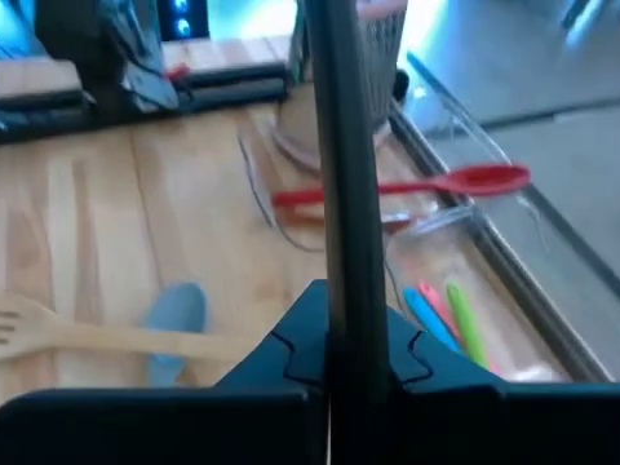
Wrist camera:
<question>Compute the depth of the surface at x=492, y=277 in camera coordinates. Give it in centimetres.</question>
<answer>47</answer>
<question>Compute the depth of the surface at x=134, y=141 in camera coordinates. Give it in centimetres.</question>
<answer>53</answer>
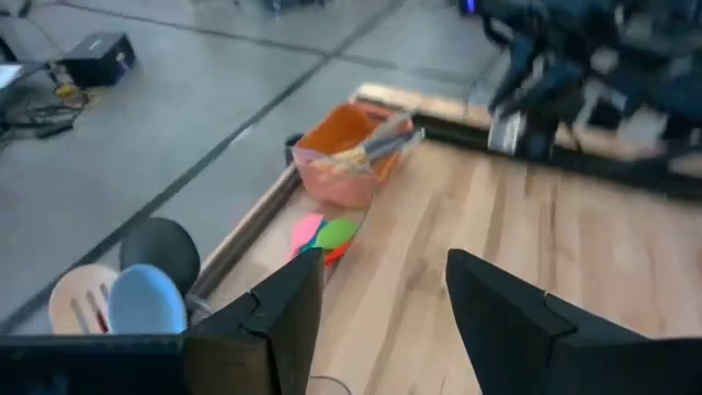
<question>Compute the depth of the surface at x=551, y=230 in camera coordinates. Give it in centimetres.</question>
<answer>55</answer>
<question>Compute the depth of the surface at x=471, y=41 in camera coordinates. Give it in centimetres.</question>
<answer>331</answer>
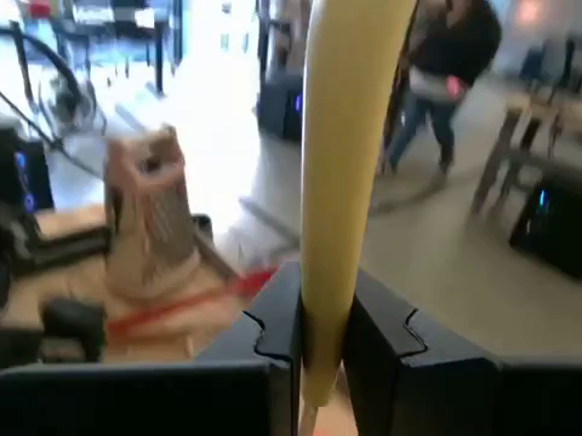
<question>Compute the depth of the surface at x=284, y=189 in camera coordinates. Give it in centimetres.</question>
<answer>288</answer>
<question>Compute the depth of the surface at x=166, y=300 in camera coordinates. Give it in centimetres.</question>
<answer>63</answer>
